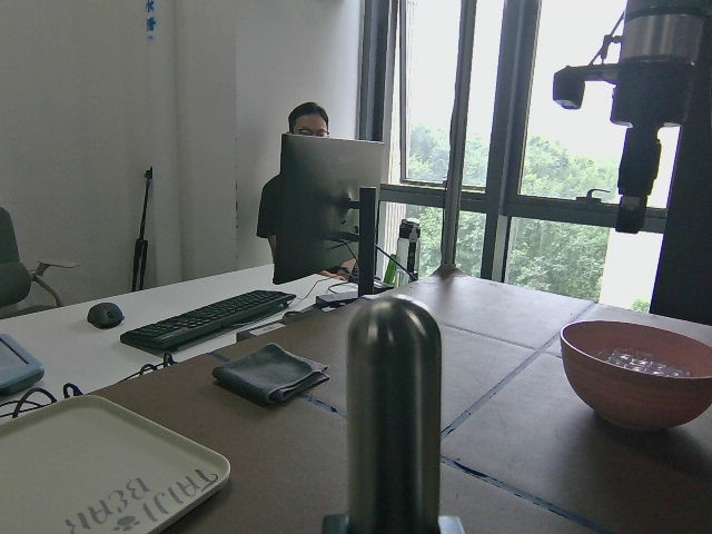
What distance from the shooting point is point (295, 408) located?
2.181 feet

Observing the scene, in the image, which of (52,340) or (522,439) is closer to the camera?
(522,439)

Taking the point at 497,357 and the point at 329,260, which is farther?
the point at 329,260

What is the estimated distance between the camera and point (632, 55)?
515mm

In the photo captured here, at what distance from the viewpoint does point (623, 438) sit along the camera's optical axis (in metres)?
0.63

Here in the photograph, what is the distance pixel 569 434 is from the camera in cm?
63.6

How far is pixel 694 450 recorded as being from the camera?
61.2cm

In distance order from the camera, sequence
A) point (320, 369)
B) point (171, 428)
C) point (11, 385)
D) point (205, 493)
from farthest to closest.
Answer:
point (11, 385), point (320, 369), point (171, 428), point (205, 493)

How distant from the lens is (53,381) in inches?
35.44

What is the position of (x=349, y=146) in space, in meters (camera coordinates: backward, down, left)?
(-1.279, -0.306, 0.017)

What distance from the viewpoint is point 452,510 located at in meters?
0.49

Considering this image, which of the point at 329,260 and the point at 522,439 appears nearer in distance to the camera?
the point at 522,439

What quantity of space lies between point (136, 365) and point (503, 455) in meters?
0.72

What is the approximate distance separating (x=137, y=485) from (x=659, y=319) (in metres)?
1.05

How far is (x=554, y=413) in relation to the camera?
0.69m

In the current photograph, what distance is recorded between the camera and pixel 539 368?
826mm

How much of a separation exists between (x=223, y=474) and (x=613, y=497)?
15.48 inches

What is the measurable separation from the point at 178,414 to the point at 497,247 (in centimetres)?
237.1

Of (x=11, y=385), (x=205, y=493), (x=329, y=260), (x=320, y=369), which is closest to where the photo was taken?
(x=205, y=493)

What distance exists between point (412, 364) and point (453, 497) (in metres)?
0.46

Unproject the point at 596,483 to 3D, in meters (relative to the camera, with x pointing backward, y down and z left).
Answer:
(-0.541, 0.224, -0.252)

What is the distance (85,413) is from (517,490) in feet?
1.66

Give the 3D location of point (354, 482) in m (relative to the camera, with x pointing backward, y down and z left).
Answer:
(-0.111, 0.046, 0.000)
